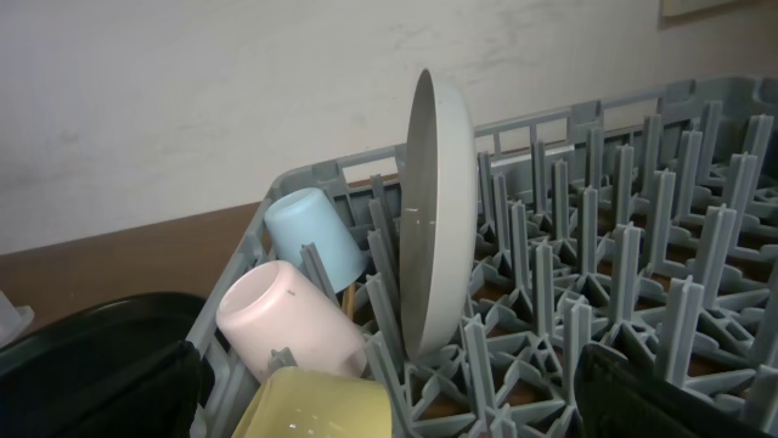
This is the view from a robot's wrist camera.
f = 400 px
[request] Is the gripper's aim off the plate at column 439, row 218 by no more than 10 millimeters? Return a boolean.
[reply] False
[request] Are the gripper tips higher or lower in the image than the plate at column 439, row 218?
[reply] Lower
